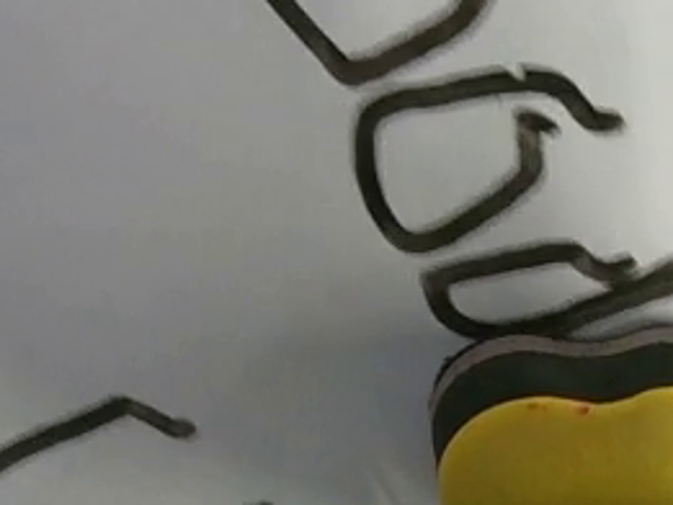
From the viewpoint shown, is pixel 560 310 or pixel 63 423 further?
pixel 63 423

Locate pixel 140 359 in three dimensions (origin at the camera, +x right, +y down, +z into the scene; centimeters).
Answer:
(-2.3, 1.3, 14.4)

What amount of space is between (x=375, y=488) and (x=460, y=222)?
4.2cm

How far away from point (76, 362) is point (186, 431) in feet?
0.051

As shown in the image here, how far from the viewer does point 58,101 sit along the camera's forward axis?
5.20 inches

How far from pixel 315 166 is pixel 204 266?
0.019 meters

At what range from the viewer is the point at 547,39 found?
0.387 ft

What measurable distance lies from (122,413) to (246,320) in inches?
0.86

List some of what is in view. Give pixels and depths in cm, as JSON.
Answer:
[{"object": "board", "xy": [16, 83], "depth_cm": 13.2}]

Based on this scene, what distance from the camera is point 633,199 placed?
0.123 meters

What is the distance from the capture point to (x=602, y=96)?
4.70 inches

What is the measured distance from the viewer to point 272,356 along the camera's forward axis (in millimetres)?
142

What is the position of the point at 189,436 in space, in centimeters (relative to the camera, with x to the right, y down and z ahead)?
(-1.8, 2.4, 14.9)

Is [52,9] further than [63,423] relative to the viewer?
No

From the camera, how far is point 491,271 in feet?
0.425

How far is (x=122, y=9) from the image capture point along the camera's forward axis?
4.97 inches

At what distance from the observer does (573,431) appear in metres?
0.117
